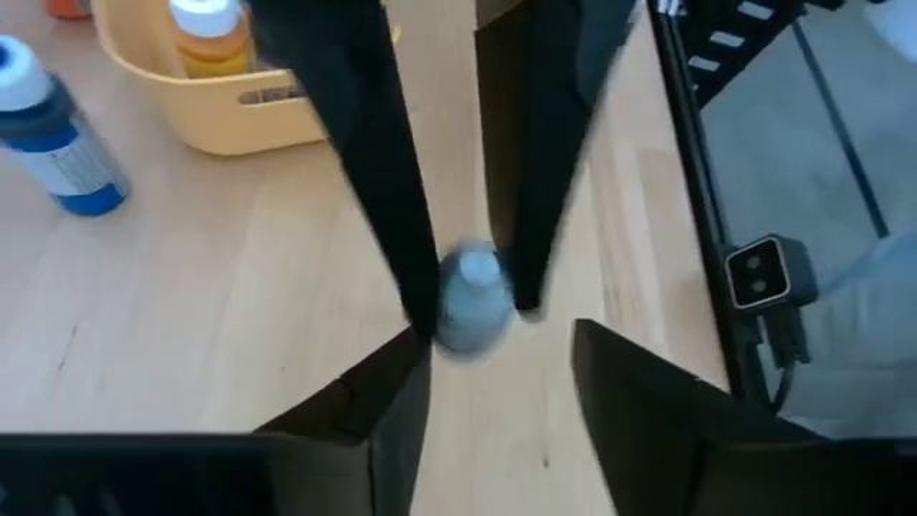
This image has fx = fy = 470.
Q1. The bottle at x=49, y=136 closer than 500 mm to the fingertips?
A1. Yep.

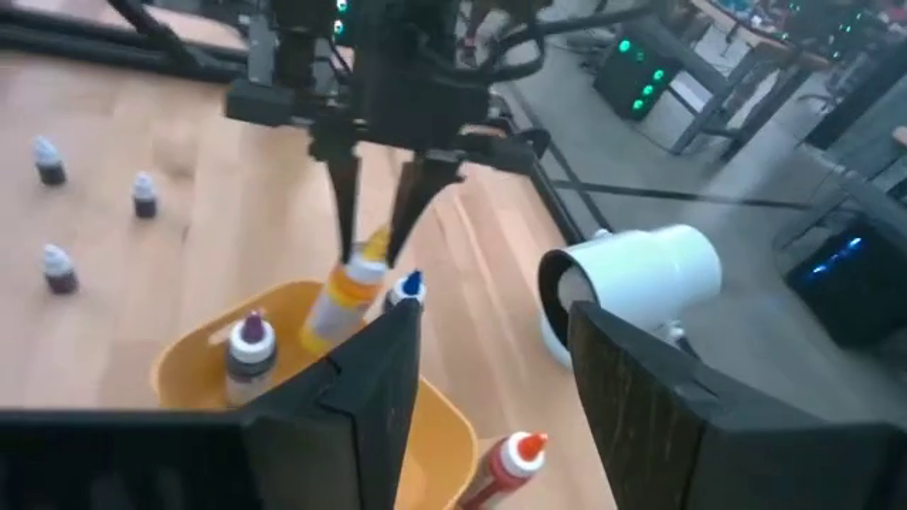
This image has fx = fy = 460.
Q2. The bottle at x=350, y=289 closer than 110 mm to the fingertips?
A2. Nope.

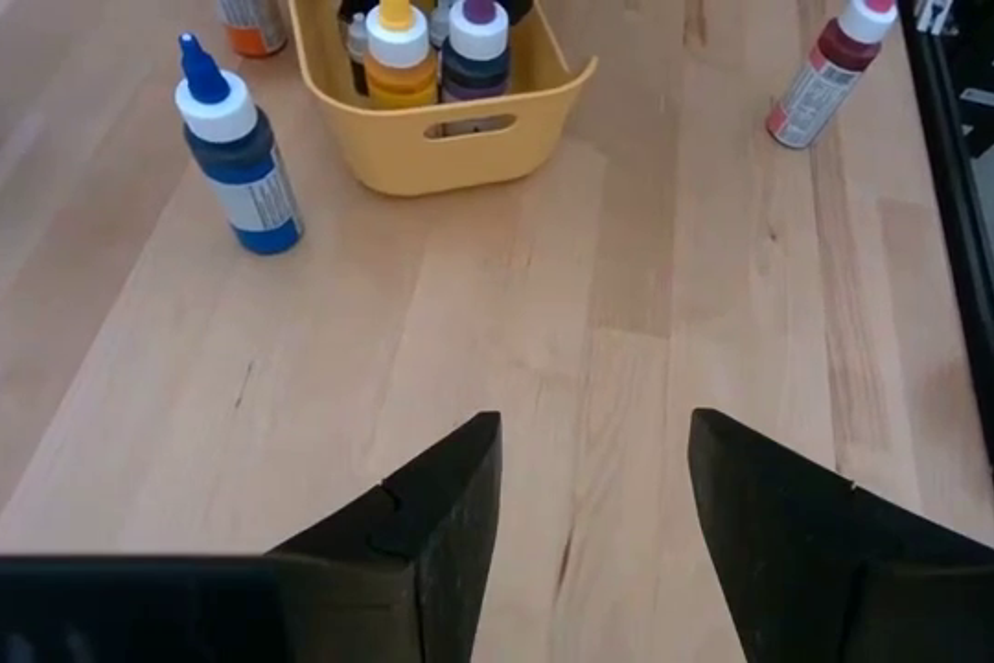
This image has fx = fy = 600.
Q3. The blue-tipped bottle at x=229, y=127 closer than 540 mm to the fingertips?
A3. Yep.

